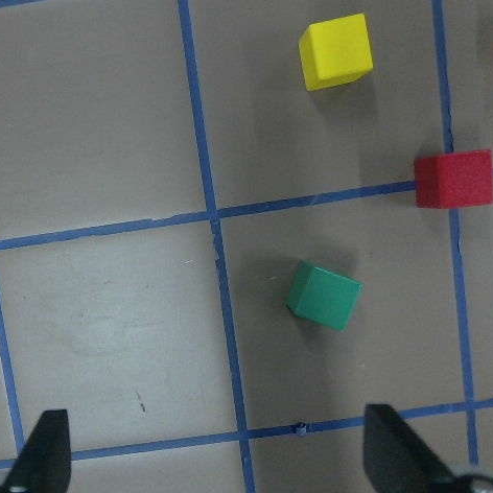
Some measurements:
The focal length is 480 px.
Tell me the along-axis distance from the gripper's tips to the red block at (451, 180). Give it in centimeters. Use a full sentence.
Ignoring sideways offset, the red block at (451, 180) is ahead of the fingertips along the approach axis by 29.1 cm.
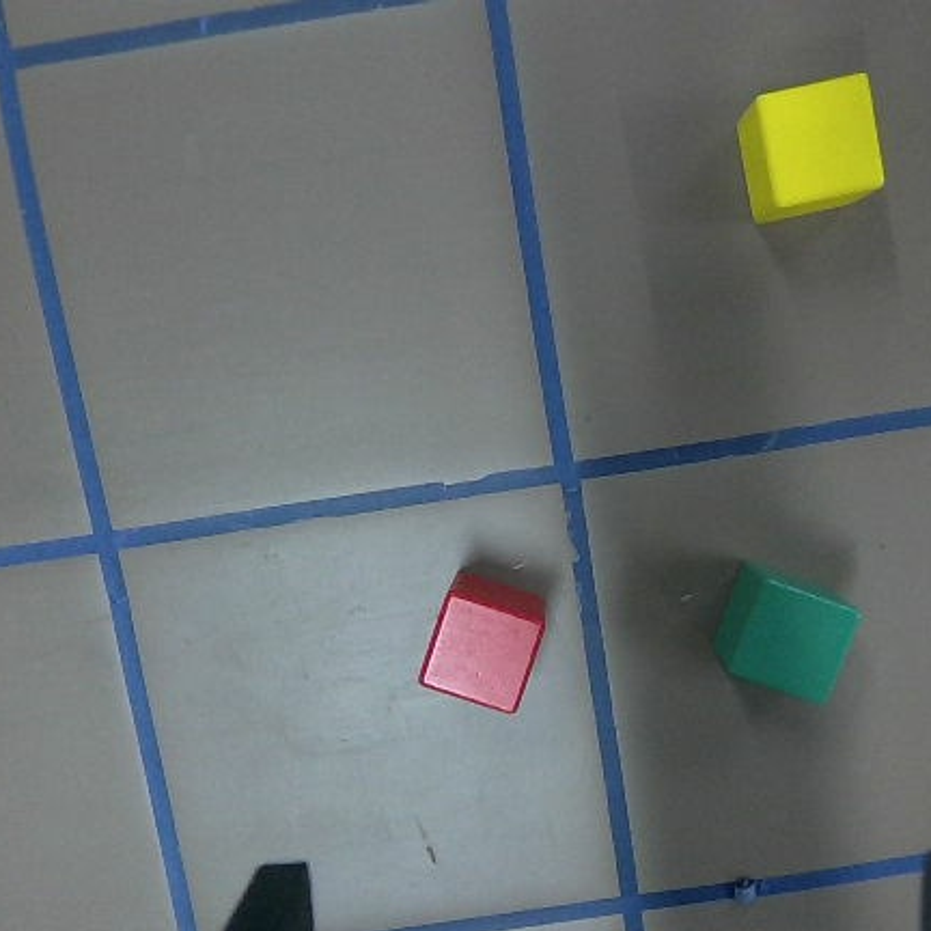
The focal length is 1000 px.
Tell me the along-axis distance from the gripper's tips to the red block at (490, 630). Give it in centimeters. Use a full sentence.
Ignoring sideways offset, the red block at (490, 630) is ahead of the fingertips along the approach axis by 30.8 cm.
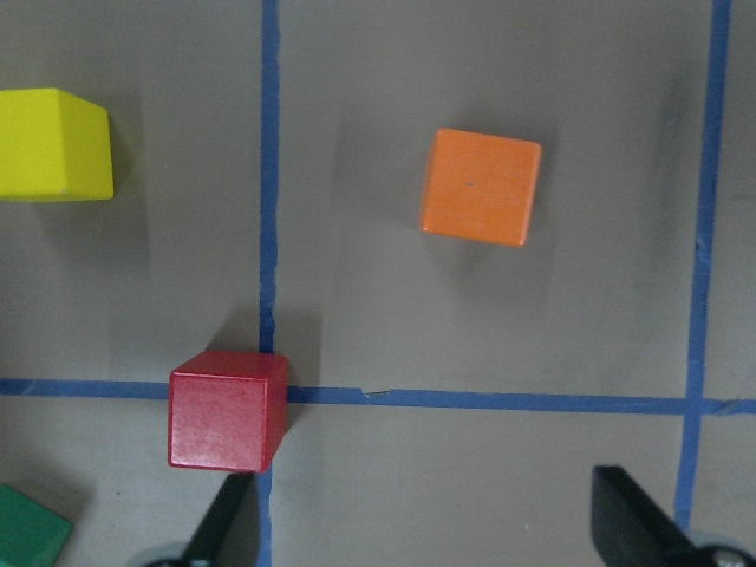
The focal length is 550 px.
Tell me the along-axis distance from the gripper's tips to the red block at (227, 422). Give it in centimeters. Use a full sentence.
Ignoring sideways offset, the red block at (227, 422) is ahead of the fingertips along the approach axis by 10.6 cm.
